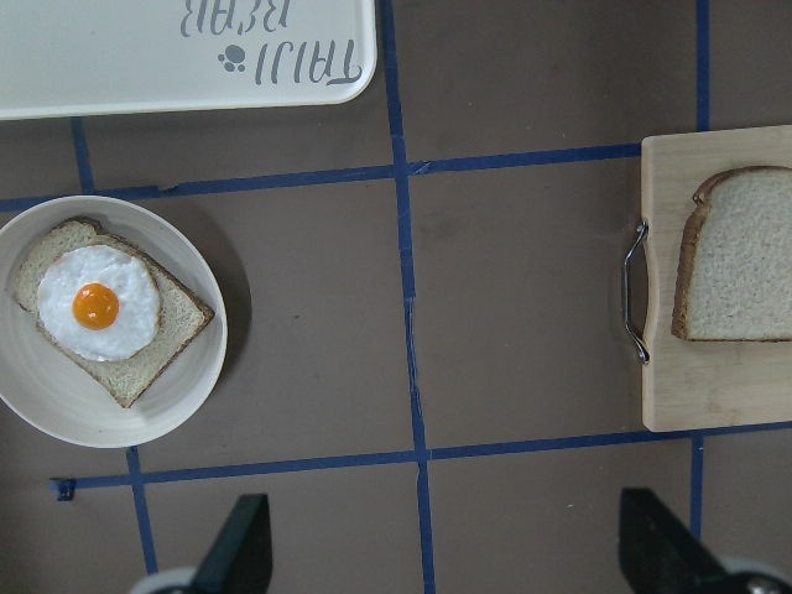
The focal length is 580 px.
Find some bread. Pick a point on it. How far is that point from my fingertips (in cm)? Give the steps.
Where the fingertips would meet: at (440, 504), depth: about 16.0 cm
Bread: at (186, 314), depth: about 44.9 cm
Ahead = object depth - fingertip depth = 44.9 - 16.0 = 28.9 cm
Right of the fingertips: about -17.7 cm
Down from the fingertips: about -4.4 cm
Distance = sqrt(ahead^2 + right^2 + down^2) = sqrt(28.9^2 + (-17.7)^2 + (-4.4)^2) = 34.2 cm
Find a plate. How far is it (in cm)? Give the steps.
Position in the image: (47, 390)
Edge pixels: (113, 199), (113, 447)
Size in the image = 447 - 199 = 248 px
Physical size: about 19.8 cm
Depth = focal length * physical size / size in the image = 580 * 19.8 / 248 = 46.3 cm
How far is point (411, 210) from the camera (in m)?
0.46
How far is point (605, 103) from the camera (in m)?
0.44
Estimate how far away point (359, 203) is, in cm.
45.6
